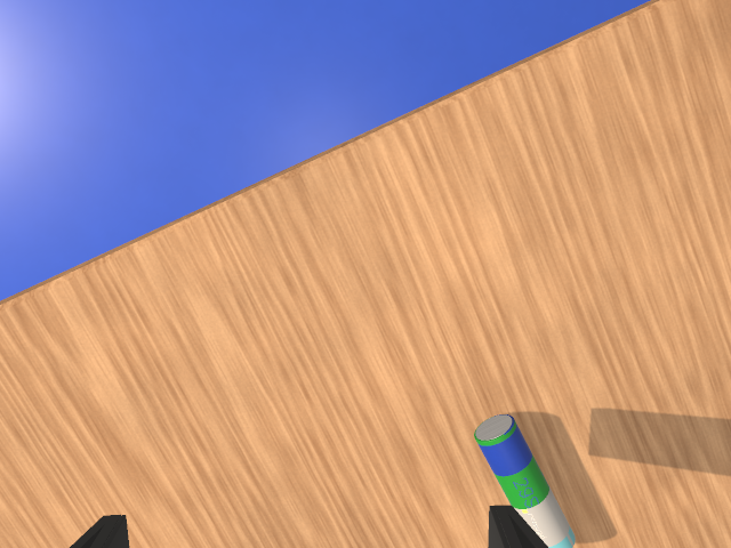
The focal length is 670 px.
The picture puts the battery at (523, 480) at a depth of 8.5 in.
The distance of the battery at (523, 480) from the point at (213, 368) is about 4.2 in.
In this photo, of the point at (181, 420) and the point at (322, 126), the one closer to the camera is the point at (181, 420).
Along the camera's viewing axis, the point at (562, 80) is 7.9 in out.
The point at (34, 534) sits 9.1 in from the camera.
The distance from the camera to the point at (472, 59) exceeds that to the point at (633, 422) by 30.2 in.
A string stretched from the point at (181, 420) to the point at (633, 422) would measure 6.0 in.
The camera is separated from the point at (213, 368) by 8.6 in.
